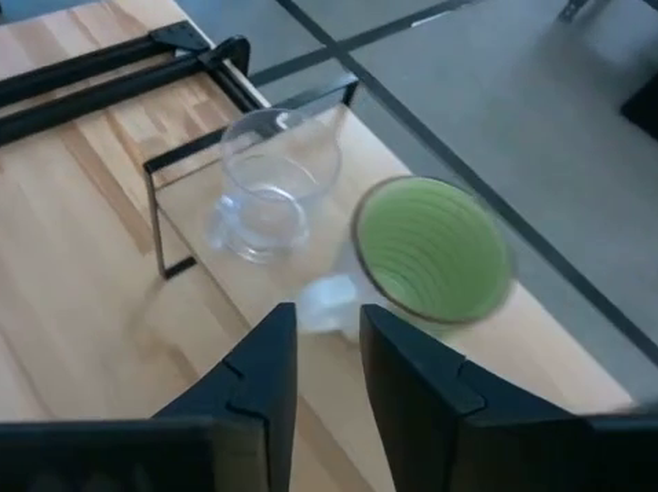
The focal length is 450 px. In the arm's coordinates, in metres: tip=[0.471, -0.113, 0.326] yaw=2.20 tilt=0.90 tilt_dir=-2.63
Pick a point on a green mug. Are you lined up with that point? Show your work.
Green mug: pixel (430, 248)
Where the gripper would land, going straight down: (249, 455)
Error right in the image ≈ 0.084 m
Error up in the image ≈ 0.090 m
Image right, in the arm's axes = (cos(yaw), sin(yaw)) = (cos(2.20), sin(2.20)) = (-0.589, 0.808)
Image up, in the arm's axes = (-sin(yaw), cos(yaw)) = (-0.808, -0.589)
Move = error right × image right + error up × image up = 0.084 × (-0.589, 0.808) + 0.090 × (-0.808, -0.589) = (-0.122, 0.015) m
New position = tip + move = (0.471, -0.113) + (-0.122, 0.015) = (0.349, -0.098) m
Distance to move = √((-0.122)² + 0.015²) = 0.123 m
Lined up (within 0.02 m)? 0.123 ≥ 0.02, so no
